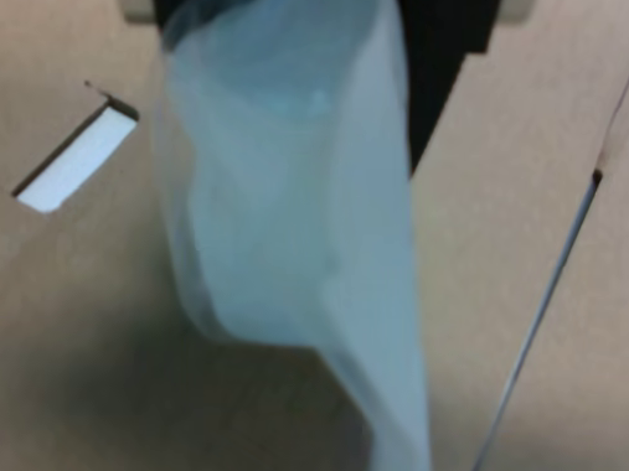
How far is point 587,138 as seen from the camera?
0.15m

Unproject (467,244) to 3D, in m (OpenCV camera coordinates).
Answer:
(0.026, 0.002, 0.132)

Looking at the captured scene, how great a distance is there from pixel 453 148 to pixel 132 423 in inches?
3.05

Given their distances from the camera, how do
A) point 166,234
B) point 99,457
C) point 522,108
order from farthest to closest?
point 522,108 > point 166,234 > point 99,457

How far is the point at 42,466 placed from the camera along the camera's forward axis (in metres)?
0.10

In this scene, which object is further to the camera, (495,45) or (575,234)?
(495,45)

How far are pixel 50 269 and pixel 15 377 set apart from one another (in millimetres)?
18

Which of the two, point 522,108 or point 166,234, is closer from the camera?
point 166,234

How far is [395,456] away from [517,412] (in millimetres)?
23

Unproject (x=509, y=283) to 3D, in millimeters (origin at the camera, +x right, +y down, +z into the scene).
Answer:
(32, 8, 129)

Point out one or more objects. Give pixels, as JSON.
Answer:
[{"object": "dangling pale packet", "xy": [294, 234]}]

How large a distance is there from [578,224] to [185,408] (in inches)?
3.04

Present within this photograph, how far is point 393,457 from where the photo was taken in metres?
0.10

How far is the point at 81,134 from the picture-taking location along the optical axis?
13.2 centimetres

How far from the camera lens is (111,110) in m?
0.14

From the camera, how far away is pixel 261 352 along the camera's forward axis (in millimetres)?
109

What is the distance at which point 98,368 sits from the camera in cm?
10.8

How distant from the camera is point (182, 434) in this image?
10.4 centimetres
